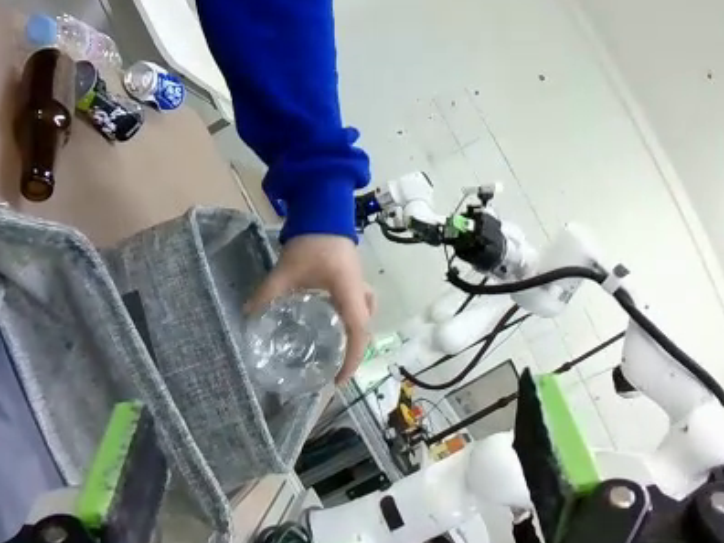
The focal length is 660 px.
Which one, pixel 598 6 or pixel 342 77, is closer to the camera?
pixel 598 6

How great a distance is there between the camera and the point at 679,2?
2.33 m

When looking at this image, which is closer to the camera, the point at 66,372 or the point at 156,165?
the point at 66,372

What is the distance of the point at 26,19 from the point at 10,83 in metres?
0.15

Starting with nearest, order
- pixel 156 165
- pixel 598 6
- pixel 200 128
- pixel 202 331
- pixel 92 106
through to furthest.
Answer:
pixel 202 331 → pixel 92 106 → pixel 156 165 → pixel 200 128 → pixel 598 6

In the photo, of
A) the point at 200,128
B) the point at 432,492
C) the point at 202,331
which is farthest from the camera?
the point at 200,128

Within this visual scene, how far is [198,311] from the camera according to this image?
0.46 metres

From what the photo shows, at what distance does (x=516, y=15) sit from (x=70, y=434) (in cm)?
344.6

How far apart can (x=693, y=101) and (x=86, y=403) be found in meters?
2.95

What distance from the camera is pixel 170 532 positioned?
39.0 cm

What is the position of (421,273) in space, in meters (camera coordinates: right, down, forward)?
(0.310, 0.011, 3.438)

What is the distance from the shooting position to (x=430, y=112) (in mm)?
3442

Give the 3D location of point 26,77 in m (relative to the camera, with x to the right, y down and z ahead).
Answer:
(-0.295, -0.169, 0.514)

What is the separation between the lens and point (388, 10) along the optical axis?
340.7cm

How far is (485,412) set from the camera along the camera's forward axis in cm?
254.8

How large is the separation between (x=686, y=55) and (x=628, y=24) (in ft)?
1.43

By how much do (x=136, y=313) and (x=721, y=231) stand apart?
3.28 metres

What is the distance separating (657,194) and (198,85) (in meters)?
2.67

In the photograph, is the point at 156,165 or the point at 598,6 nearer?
the point at 156,165

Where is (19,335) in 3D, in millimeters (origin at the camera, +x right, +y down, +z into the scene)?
(-217, 44, 382)

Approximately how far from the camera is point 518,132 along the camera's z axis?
11.167 ft

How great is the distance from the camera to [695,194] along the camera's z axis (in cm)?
313.8

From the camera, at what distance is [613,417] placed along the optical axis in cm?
343.5
